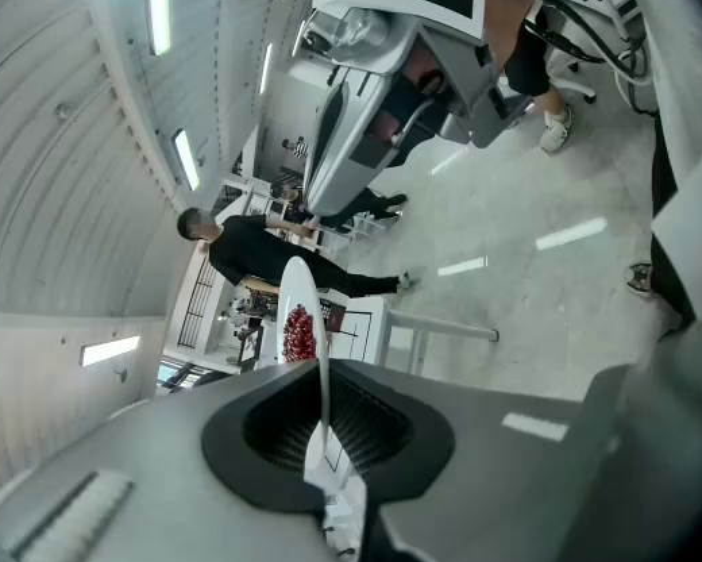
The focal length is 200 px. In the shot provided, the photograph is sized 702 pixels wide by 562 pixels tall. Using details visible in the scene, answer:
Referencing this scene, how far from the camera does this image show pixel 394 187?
219.4 cm

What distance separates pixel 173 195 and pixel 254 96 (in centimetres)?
305.1

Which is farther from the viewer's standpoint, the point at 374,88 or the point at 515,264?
the point at 515,264

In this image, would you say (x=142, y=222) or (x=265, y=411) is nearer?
(x=265, y=411)

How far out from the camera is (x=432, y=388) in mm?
75

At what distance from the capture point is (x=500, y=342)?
922mm

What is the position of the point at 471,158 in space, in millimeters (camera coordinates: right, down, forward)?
(941, -901, 1298)

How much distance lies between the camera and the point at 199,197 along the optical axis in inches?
123.53

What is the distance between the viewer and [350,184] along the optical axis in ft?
0.381

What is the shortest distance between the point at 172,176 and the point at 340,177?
11.438 ft

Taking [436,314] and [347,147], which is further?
[436,314]

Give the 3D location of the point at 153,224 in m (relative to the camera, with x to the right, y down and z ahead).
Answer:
(-2.797, -0.756, 2.063)

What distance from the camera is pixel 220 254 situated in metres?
1.200

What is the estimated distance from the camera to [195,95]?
172.7 centimetres

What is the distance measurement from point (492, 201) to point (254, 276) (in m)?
1.642

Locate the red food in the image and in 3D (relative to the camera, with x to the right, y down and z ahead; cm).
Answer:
[296,334], at (-4.0, 4.0, 14.7)

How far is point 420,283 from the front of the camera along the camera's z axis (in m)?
1.573

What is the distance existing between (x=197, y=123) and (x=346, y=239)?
307.6 centimetres

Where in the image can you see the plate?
(296, 293)
